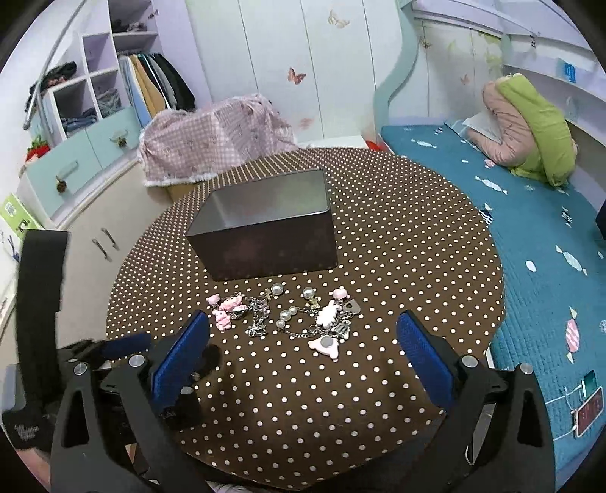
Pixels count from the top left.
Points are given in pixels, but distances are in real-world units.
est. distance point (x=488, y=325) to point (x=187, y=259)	354 millimeters
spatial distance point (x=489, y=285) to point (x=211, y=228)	275 millimeters
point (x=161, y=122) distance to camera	997 millimeters
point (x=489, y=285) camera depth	172 millimeters
